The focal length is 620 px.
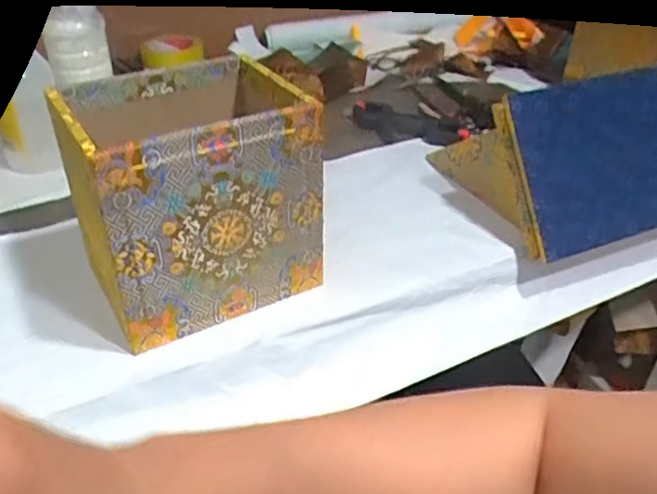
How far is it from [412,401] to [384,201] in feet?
1.280

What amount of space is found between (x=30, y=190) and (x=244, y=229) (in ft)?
1.134

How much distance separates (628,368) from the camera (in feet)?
4.876

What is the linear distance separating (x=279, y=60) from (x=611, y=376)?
110.1 centimetres

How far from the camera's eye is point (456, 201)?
0.764 m

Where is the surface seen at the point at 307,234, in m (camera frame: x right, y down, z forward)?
(-0.018, -0.011, 0.548)

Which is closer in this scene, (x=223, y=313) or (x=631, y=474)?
(x=631, y=474)

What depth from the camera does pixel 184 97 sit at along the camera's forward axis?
1.873ft

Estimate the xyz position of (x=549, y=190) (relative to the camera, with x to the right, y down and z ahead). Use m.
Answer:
(0.224, -0.057, 0.628)

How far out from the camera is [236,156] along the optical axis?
0.471 m

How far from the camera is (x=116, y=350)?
52.0cm

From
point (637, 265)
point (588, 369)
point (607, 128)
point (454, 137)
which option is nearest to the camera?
point (607, 128)

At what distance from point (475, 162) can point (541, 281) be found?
0.155m

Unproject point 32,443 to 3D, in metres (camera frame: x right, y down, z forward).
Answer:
(-0.099, 0.066, 0.207)

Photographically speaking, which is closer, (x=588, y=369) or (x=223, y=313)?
(x=223, y=313)

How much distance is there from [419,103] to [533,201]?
374 mm

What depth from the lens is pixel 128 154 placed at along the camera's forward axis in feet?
1.390

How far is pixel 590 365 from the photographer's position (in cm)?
147.6

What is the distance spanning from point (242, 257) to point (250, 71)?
0.179 m

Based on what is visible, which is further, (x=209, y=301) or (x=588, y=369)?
(x=588, y=369)

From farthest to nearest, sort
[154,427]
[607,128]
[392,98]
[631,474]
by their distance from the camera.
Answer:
[392,98]
[607,128]
[154,427]
[631,474]

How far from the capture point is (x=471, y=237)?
653 millimetres

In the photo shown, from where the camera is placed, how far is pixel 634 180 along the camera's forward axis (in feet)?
2.222
